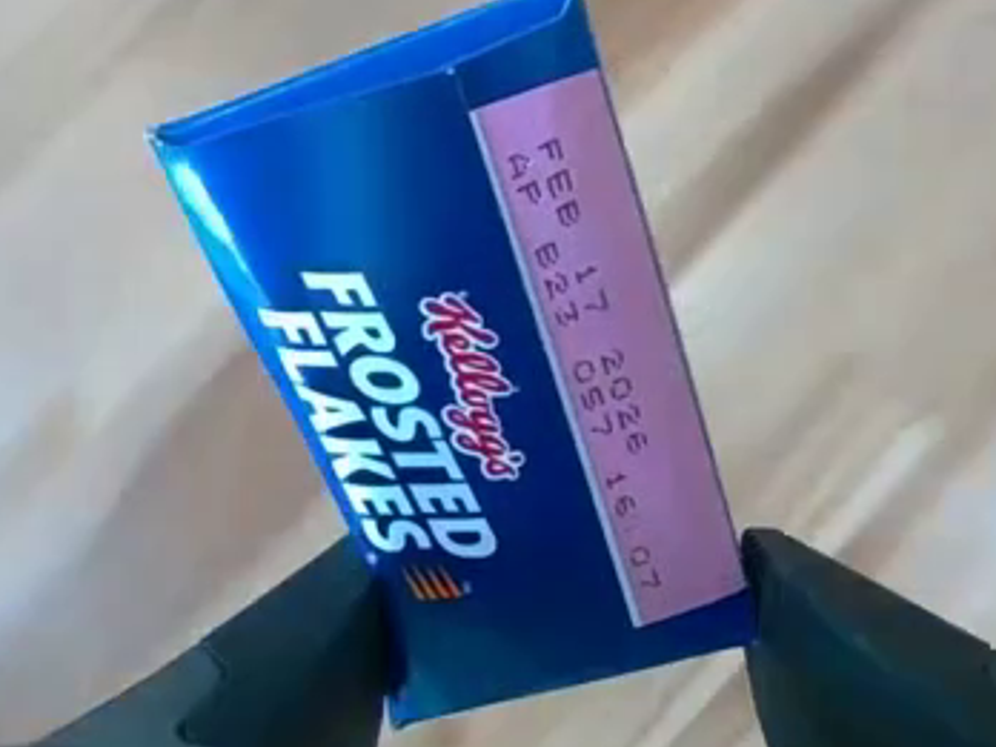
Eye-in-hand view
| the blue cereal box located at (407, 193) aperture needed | 3.8 cm |
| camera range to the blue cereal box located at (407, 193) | 8.2 cm |
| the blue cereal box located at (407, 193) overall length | 6.7 cm |
